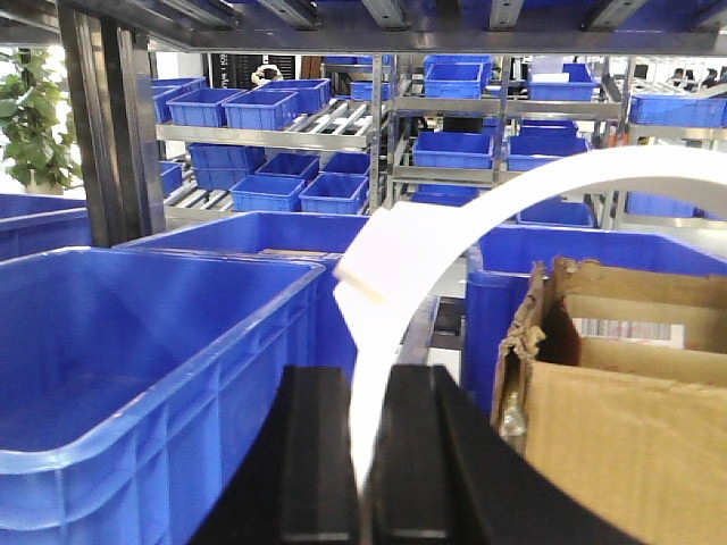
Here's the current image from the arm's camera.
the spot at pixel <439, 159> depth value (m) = 2.85
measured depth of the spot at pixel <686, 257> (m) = 0.79
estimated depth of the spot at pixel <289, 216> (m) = 1.07
